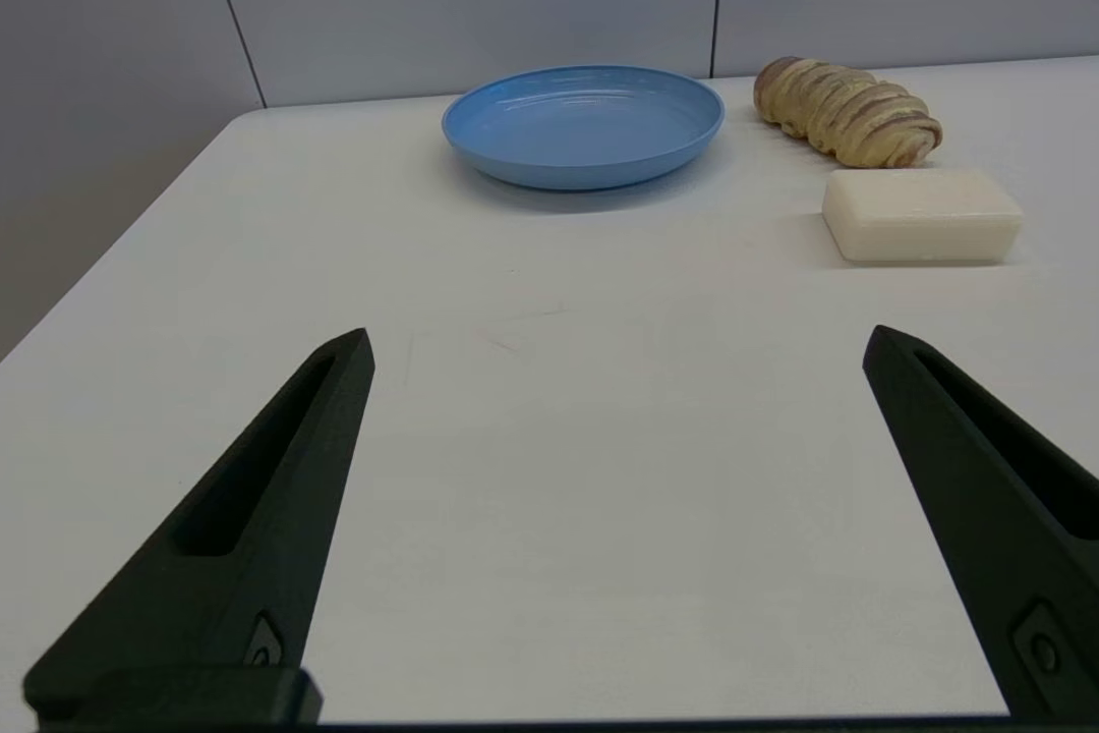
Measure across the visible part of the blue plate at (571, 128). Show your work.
Actual size ≈ 19.6 cm
Edge pixels: (446, 134), (720, 121)
Apparent size = sqrt((720 - 446)^2 + (134 - 121)^2) = 274 px
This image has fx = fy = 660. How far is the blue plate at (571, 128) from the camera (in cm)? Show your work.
Depth = focal length * actual size / apparent size = 660 * 19.6 / 274 = 47.2 cm
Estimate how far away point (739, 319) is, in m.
0.32
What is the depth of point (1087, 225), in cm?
36.7
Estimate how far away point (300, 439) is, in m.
0.09
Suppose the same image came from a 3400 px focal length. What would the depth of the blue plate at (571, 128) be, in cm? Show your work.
Depth = focal length * actual size / apparent size = 3400 * 19.6 / 274 = 243.2 cm
